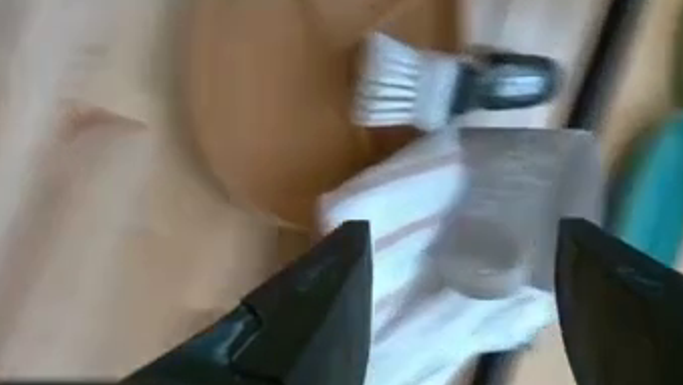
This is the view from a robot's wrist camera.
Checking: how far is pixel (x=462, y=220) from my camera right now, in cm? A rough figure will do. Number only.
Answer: 39
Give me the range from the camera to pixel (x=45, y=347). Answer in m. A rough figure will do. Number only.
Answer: 0.29
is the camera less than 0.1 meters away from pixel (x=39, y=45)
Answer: No.
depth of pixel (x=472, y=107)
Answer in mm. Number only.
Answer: 353
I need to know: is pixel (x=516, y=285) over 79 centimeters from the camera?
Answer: No.
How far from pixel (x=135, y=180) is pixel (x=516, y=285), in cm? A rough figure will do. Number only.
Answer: 20
